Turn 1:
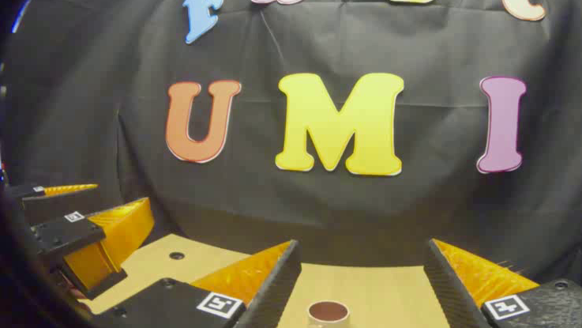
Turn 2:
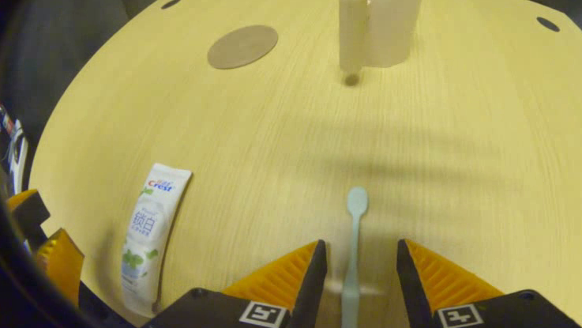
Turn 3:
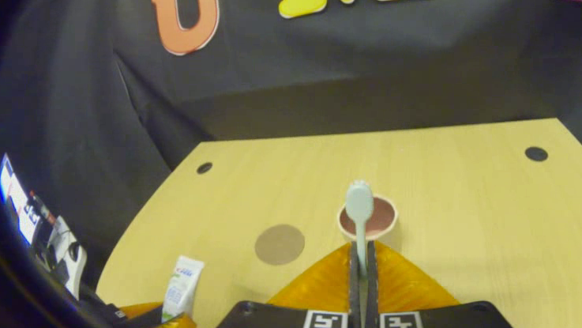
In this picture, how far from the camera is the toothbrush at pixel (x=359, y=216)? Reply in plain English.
12.3 cm, roughly.
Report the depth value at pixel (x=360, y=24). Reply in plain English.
About 41.7 cm.
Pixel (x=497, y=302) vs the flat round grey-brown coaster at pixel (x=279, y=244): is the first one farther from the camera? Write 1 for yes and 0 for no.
0
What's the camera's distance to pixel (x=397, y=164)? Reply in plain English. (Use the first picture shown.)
59.7 cm from the camera.
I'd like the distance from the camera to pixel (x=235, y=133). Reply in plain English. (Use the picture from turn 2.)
Looks like 22.4 cm.
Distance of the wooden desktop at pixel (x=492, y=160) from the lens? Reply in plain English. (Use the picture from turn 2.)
Maybe 16.1 cm.
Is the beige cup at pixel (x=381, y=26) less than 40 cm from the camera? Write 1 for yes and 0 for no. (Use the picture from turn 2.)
1
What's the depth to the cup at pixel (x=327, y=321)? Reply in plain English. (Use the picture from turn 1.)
Around 36.7 cm.
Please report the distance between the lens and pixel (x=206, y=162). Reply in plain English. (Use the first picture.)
About 77.7 cm from the camera.
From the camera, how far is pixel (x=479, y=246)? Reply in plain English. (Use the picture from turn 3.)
Estimated at 26.6 cm.
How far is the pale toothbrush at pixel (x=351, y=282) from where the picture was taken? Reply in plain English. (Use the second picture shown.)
14.7 cm.
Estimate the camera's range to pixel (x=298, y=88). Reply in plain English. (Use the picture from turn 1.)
Roughly 66.3 cm.
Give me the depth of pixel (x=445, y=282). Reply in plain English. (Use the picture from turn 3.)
It's about 25.2 cm away.
